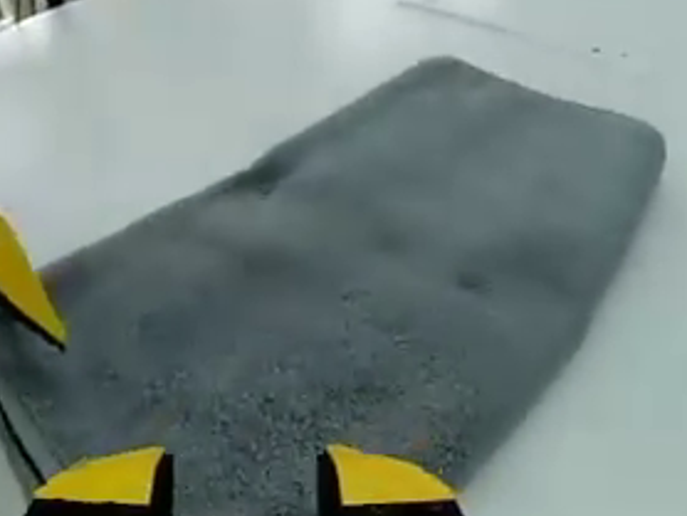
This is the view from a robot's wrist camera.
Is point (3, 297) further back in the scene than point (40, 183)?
No
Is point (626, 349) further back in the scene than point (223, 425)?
Yes
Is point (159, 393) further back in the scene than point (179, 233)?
No
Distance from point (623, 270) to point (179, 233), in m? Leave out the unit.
0.219
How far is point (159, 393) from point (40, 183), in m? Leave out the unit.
0.203
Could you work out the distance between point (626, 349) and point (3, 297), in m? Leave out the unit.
0.245
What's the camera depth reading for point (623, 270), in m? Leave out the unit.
0.234
